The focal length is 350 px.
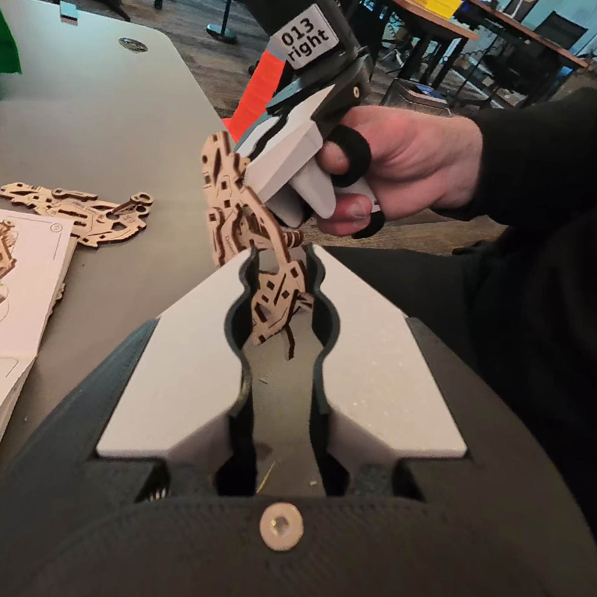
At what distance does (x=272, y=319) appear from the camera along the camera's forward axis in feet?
0.50

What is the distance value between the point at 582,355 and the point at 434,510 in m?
0.23

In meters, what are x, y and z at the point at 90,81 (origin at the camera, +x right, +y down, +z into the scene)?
(-0.226, -0.235, 0.356)

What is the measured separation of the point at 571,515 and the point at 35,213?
299 millimetres

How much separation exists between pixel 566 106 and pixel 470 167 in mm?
113

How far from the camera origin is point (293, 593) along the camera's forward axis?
4.4 centimetres

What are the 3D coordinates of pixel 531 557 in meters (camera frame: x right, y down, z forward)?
(0.033, 0.037, 0.052)

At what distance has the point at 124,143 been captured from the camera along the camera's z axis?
31.7cm

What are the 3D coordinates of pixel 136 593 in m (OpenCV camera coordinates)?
(-0.020, 0.037, 0.044)

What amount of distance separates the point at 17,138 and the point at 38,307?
0.584 ft

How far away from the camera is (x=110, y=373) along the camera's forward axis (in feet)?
0.25

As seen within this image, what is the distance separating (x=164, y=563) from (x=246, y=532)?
1.1cm

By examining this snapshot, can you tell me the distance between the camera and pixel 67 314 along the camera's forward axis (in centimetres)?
20.3

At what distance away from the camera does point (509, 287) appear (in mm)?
301

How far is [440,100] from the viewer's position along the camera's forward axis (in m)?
2.27

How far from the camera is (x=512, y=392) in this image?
0.917 ft

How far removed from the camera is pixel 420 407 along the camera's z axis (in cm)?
7.2
